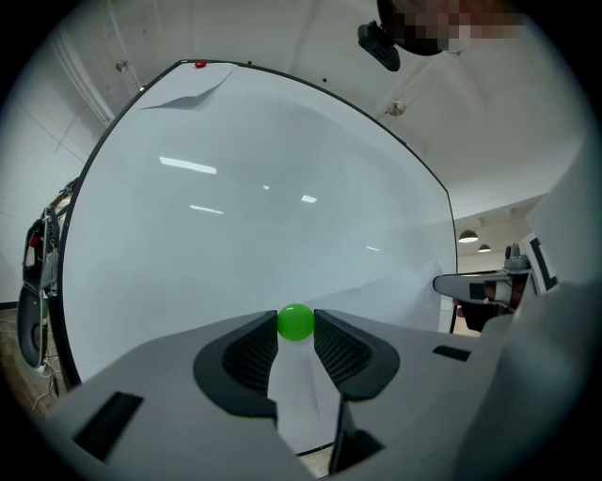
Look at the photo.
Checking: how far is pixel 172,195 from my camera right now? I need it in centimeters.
12.8 cm

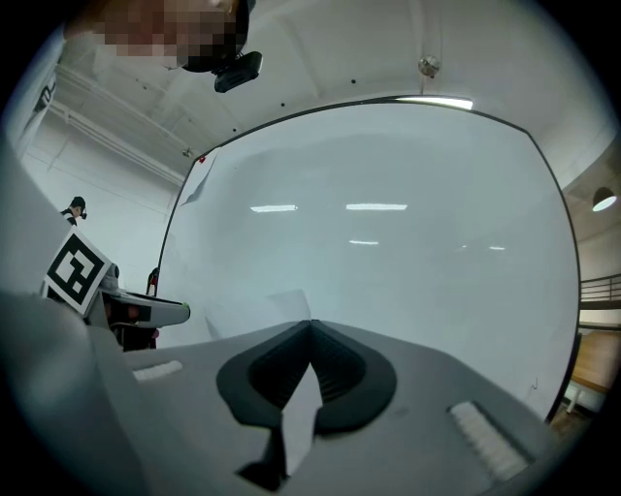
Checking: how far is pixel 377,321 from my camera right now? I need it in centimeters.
15.8 cm

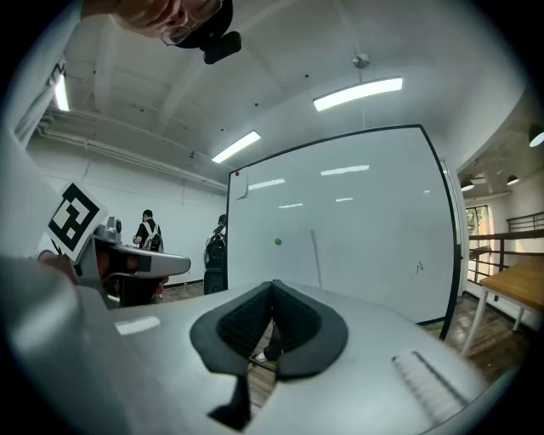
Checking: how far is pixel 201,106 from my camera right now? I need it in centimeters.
190.6 cm

